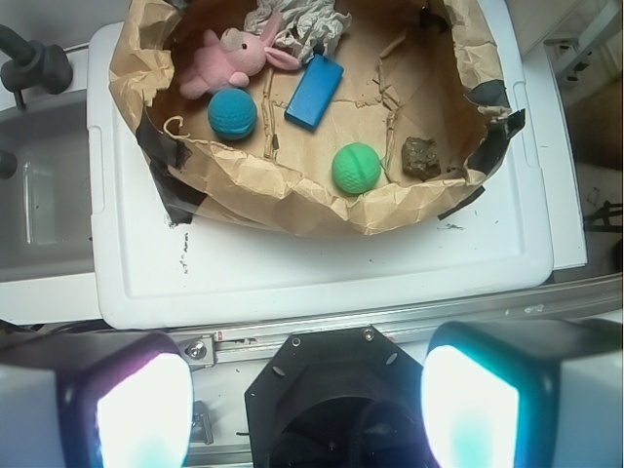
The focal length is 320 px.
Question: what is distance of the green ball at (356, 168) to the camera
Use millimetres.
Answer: 244

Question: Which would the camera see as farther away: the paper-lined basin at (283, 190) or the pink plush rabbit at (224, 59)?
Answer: pink plush rabbit

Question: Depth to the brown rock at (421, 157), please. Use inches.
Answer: 9.9

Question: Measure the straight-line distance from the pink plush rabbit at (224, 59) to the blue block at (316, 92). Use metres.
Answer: 0.077

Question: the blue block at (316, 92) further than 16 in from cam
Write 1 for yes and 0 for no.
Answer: 0

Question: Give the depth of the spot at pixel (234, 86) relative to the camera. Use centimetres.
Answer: 25.9

